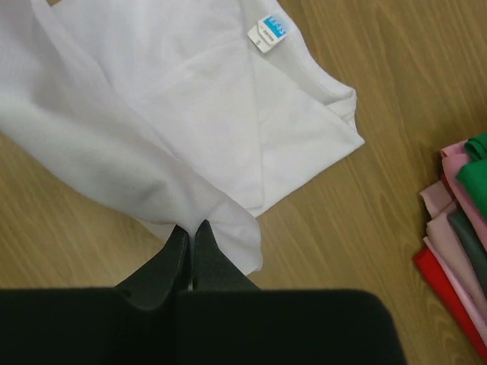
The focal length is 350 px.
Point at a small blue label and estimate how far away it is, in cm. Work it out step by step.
Pixel: (271, 21)
Endpoints: (267, 18), (283, 35)
Apparent span = √((283 - 267)² + (35 - 18)²) = 23 px
True span ≈ 2.0 cm
Depth = focal length × true span / apparent span = 350 × 2.0 / 23 = 30.4 cm
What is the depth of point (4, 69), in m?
0.119
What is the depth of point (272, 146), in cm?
29.7
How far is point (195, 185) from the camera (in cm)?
15.0
